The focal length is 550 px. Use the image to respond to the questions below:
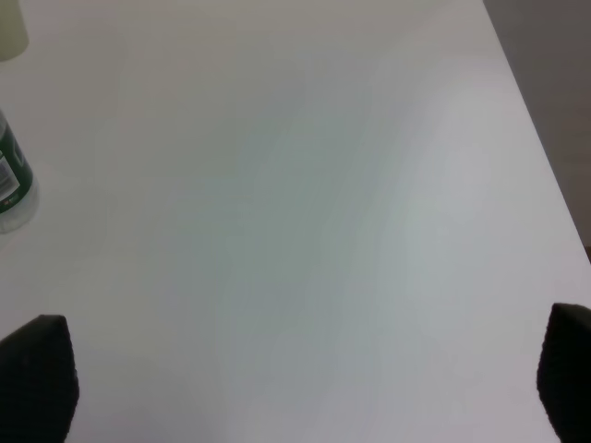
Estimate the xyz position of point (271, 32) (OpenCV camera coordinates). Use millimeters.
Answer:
(-22, -196, 569)

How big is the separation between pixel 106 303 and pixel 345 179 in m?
0.207

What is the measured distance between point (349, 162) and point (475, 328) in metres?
0.168

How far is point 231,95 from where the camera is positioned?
0.508 m

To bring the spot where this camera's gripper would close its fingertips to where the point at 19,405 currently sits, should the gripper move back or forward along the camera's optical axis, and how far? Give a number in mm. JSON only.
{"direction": "back", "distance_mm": 33}

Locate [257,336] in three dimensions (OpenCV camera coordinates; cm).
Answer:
(-2.4, 7.3, 36.6)

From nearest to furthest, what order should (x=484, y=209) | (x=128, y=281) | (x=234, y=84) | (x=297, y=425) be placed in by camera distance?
1. (x=297, y=425)
2. (x=128, y=281)
3. (x=484, y=209)
4. (x=234, y=84)

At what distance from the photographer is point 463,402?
1.145 feet

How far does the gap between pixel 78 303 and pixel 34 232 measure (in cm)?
7.1

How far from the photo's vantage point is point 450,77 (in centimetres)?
54.4

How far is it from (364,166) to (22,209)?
264 millimetres

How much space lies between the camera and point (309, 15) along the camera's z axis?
0.592 m

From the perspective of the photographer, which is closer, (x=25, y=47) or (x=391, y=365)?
(x=391, y=365)

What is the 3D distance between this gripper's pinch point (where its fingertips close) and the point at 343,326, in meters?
0.260

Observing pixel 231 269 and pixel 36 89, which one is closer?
pixel 231 269

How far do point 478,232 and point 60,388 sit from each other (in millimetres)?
380

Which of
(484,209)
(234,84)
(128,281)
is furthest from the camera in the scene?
(234,84)

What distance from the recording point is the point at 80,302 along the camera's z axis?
37.3 centimetres

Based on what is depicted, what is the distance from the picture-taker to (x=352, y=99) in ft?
1.692

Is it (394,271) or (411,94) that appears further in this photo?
(411,94)

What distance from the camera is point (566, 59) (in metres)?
0.806

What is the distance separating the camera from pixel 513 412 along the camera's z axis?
0.348 meters

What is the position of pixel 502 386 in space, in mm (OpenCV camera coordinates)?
(133, 103, 358)

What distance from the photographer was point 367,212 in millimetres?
436

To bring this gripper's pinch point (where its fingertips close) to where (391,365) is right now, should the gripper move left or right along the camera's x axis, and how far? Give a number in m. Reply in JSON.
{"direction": "right", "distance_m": 0.059}

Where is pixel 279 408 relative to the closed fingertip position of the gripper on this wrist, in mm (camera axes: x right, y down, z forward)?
(-13, 81, 219)

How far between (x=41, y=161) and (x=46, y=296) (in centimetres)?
12.7
